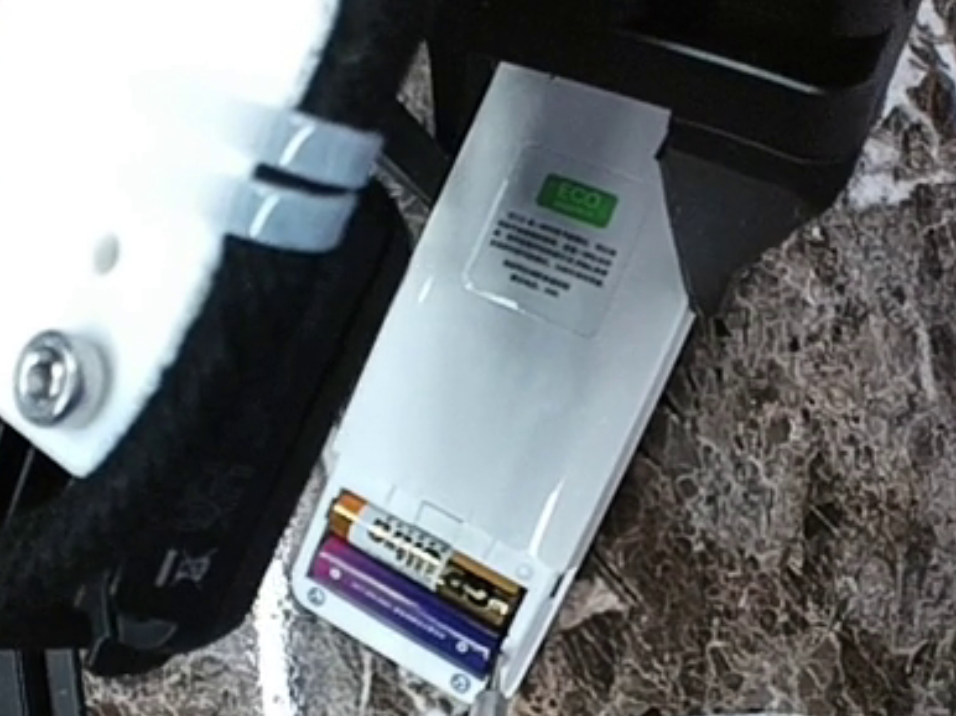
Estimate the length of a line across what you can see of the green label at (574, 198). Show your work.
Physical size: about 1.4 cm
Edges: (544, 187), (613, 214)
Size in the image = sqrt((613 - 544)^2 + (214 - 187)^2) = 74 px
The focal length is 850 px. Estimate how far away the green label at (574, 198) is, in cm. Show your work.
Distance = focal length * physical size / size in the image = 850 * 1.4 / 74 = 16.1 cm
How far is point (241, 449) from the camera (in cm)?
6.7
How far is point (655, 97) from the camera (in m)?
0.079
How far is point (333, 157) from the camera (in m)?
0.050
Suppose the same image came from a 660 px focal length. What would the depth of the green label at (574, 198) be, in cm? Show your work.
Distance = focal length * physical size / size in the image = 660 * 1.4 / 74 = 12.5 cm
